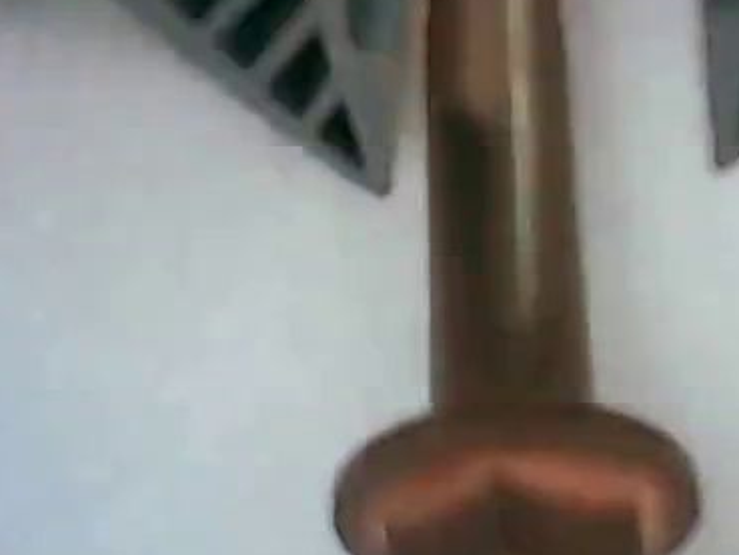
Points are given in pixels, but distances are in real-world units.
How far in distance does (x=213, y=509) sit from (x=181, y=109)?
2.74 inches

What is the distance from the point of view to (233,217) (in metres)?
0.12

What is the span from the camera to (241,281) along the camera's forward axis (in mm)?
129

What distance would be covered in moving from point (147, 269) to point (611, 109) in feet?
0.22

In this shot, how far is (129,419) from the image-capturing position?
142mm

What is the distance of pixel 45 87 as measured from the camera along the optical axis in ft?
0.38

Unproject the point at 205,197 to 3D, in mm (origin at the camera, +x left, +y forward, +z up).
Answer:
(22, 123, 11)

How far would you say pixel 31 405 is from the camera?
0.14 m

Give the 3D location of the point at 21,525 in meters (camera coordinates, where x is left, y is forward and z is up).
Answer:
(0.059, 0.153, -0.042)

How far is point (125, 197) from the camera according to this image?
12.3cm

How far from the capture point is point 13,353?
0.14 metres

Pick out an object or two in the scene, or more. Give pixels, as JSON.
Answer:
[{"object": "shaft", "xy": [507, 199]}]

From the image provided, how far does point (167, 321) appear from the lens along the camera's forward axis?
0.436 feet

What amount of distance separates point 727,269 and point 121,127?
8.4 cm
